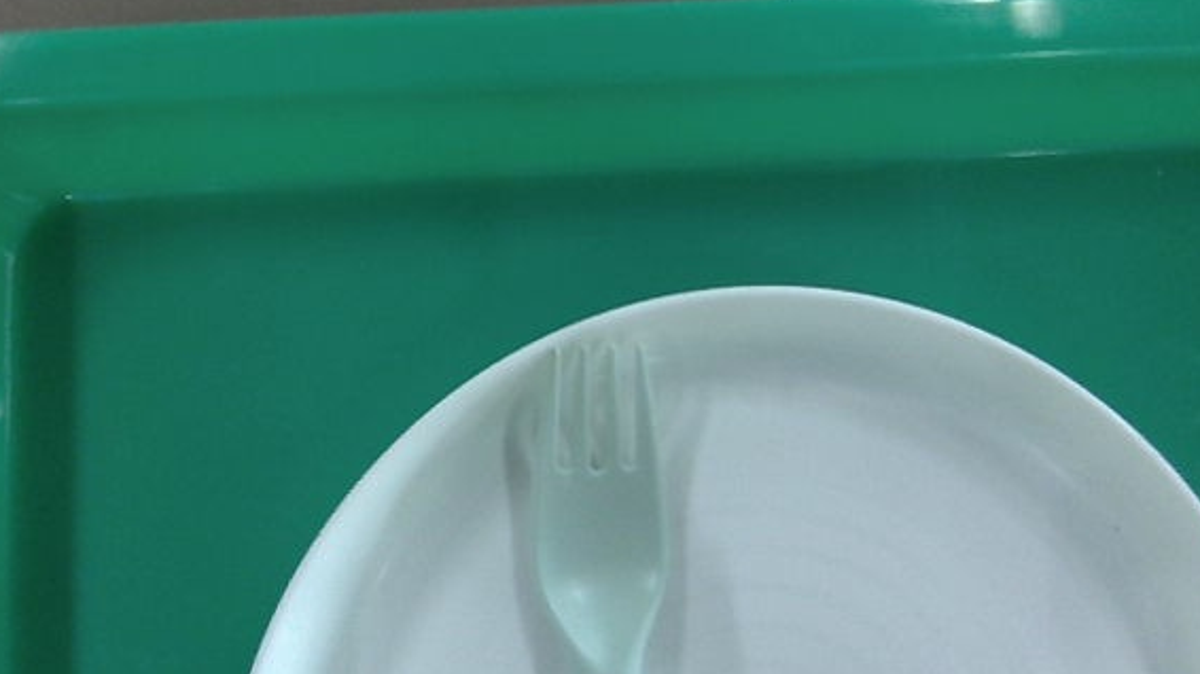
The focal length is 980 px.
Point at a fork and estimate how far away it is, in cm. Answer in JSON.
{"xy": [603, 562], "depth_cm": 18.3}
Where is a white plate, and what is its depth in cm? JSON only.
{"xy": [942, 562], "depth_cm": 18.6}
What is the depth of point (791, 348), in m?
0.183
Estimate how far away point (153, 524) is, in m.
0.188
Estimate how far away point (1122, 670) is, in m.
0.184
